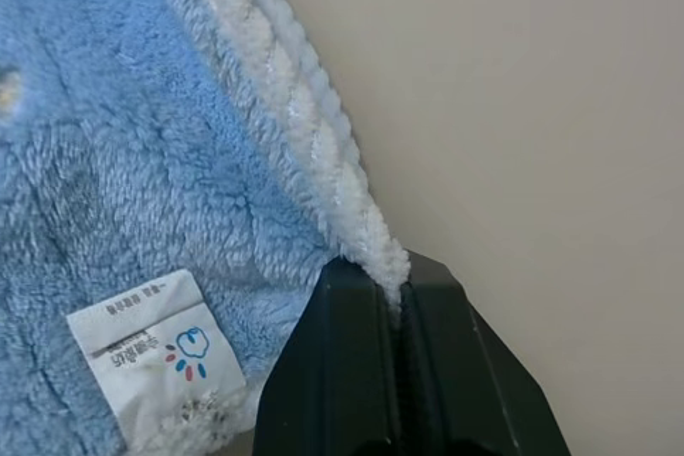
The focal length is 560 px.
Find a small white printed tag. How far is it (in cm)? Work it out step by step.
Location: (156, 361)
Endpoints: (96, 380), (216, 322)
Size in the image = sqrt((216 - 96)^2 + (380 - 322)^2) = 133 px
Physical size: about 2.1 cm
Distance = focal length * physical size / size in the image = 560 * 2.1 / 133 = 8.8 cm
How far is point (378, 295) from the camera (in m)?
0.076
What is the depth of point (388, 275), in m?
0.080
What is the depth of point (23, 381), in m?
0.086
